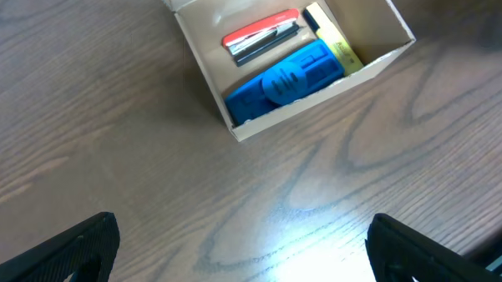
Is the gripper to the left of the box at <215, 7> in the image?
A. No B. Yes
A
Along the gripper's forward direction, how far do the fingertips have left to the box at <215, 7>?
A. 76.1 cm B. 43.4 cm C. 24.8 cm
C
How much lateral travel brings the tool tip in line with the blue magnetic whiteboard duster at <306, 73>?
A. 7.9 cm to the left B. 7.9 cm to the right
B
How far away along the pointing direction is the blue magnetic whiteboard duster at <306, 73> from the gripper fingertips?
A. 12.6 cm B. 6.3 cm C. 25.2 cm
C
Vertical offset of the box at <215, 7> w.r.t. gripper axis, tool frame.
A. 6.5 cm up B. 6.5 cm down
A
